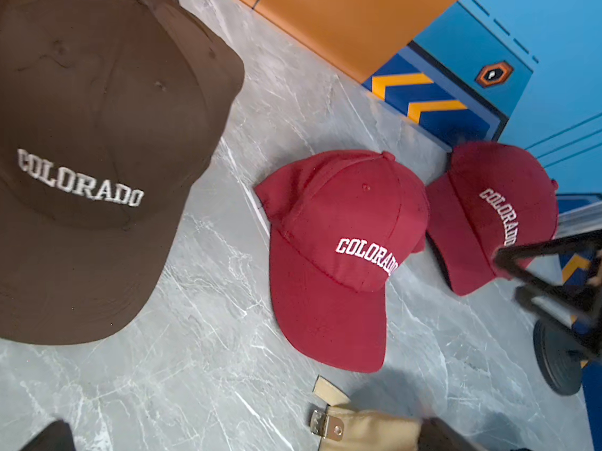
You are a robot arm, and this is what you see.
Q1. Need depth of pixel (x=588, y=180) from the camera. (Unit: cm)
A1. 77.8

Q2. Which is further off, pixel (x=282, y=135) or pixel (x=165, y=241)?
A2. pixel (x=282, y=135)

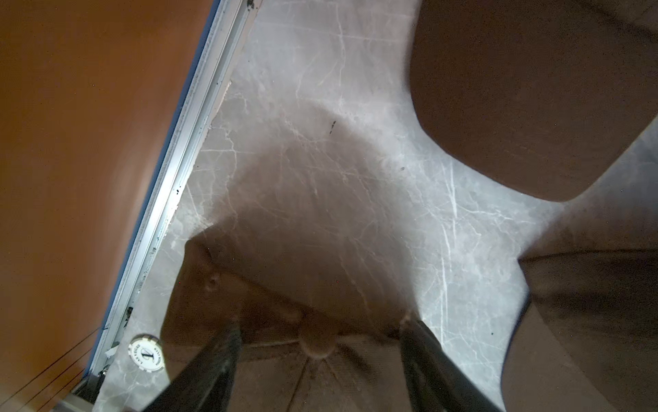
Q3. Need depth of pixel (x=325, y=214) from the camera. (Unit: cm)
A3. 17.9

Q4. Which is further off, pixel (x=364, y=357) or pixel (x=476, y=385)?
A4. pixel (x=476, y=385)

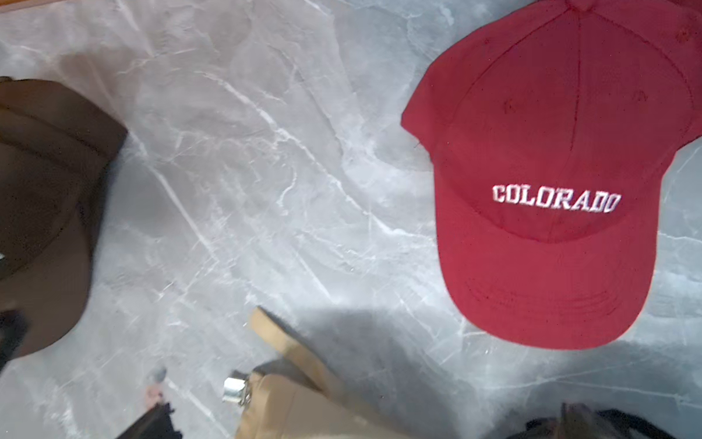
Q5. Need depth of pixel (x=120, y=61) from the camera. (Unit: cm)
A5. 48.3

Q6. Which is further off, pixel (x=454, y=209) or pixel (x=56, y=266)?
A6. pixel (x=56, y=266)

